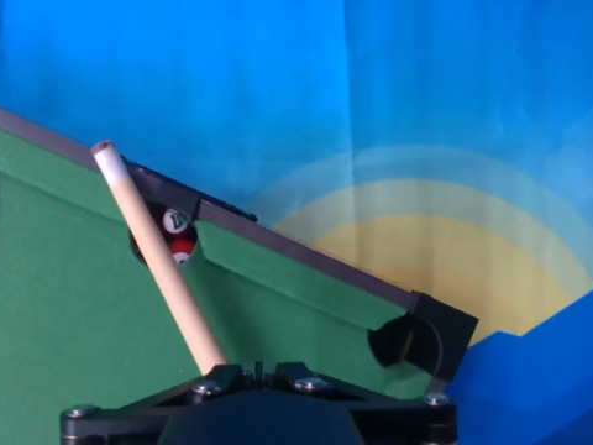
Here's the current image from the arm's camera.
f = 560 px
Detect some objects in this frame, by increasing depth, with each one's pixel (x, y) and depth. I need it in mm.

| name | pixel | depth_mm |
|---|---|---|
| red billiard ball | [174, 224] | 322 |
| red billiard ball | [182, 249] | 324 |

